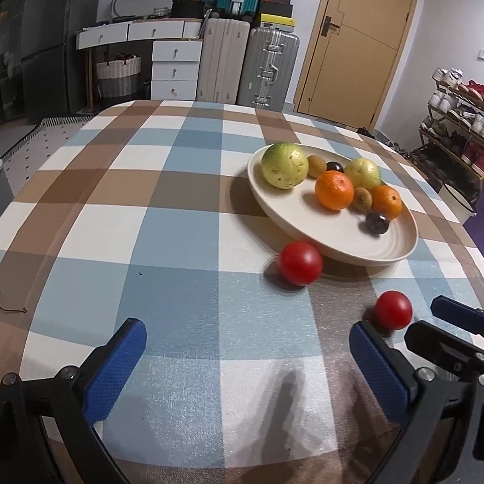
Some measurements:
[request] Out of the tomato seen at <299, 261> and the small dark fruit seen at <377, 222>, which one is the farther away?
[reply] The small dark fruit.
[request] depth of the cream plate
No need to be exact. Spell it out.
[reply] Two hundred twenty-three millimetres.
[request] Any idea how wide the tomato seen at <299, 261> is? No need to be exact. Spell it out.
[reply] Thirty-one millimetres.
